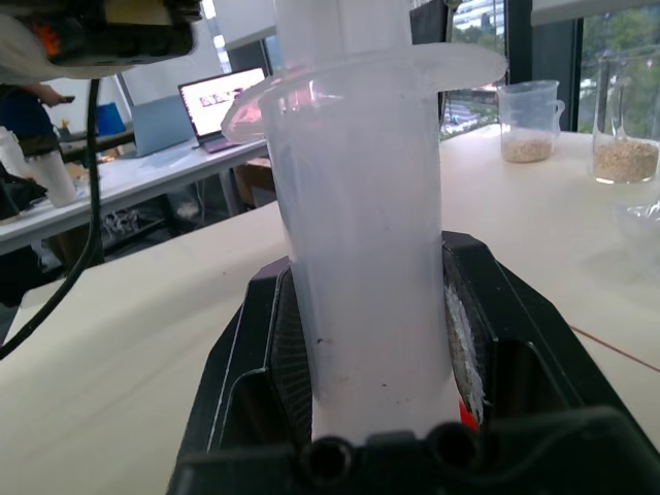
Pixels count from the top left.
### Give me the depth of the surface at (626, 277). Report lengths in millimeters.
283 mm

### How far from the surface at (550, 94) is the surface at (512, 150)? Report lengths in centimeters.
7.9 cm

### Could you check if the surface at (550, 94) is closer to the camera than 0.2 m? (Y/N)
N

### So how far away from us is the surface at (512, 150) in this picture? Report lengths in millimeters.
543 mm

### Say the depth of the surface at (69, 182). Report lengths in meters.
0.958 m

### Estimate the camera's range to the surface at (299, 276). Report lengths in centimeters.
8.4 cm

